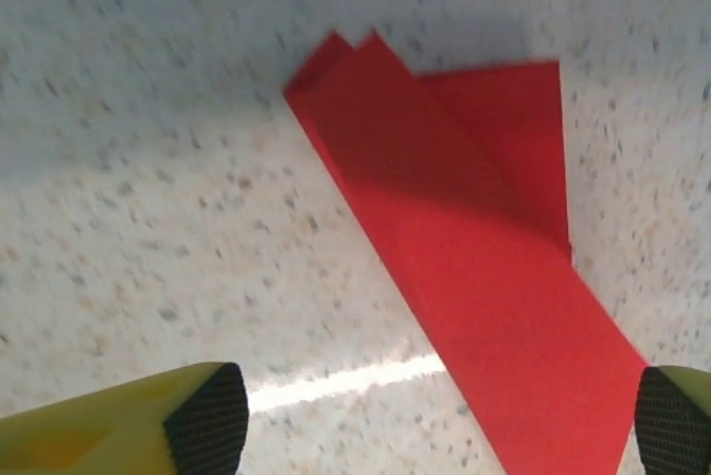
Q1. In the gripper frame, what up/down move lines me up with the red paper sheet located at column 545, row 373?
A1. 5.7 cm down

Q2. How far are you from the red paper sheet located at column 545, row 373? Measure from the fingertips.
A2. Around 8.9 cm

